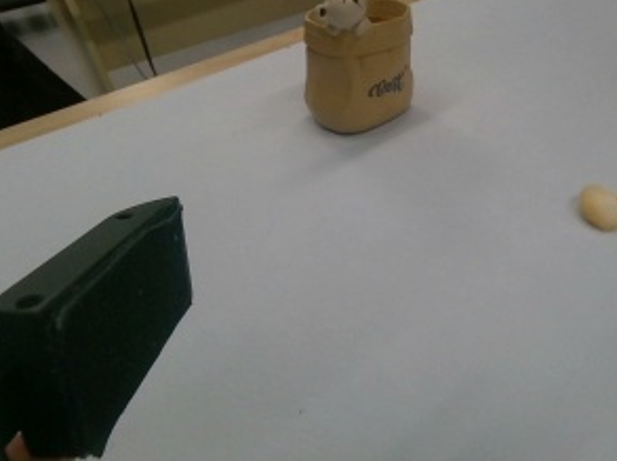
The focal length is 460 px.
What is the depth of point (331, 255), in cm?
24.9
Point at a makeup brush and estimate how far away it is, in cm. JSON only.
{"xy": [607, 207], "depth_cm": 24.7}
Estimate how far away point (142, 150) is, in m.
0.35
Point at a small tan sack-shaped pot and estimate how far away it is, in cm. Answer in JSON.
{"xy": [359, 87], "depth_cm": 31.7}
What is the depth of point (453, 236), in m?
0.25
